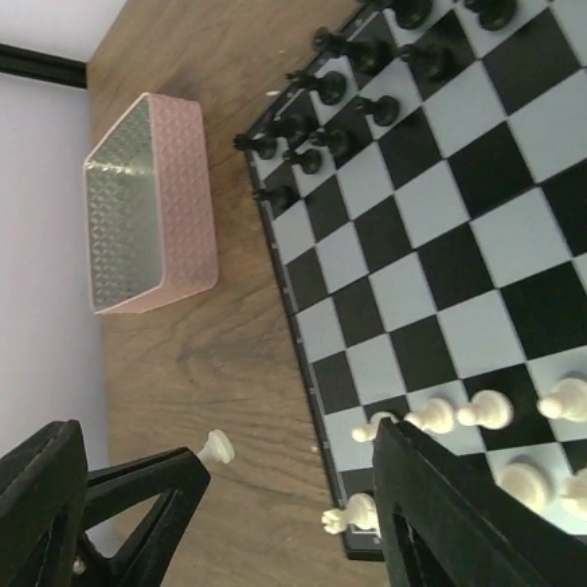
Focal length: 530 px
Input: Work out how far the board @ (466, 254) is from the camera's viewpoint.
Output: 0.233 m
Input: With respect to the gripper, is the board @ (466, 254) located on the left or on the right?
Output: Right
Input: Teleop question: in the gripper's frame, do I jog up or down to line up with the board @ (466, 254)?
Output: Down
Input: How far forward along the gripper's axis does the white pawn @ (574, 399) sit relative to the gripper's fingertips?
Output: 0.080 m
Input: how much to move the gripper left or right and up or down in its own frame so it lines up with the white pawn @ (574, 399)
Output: 0.126 m to the right / 0.053 m down
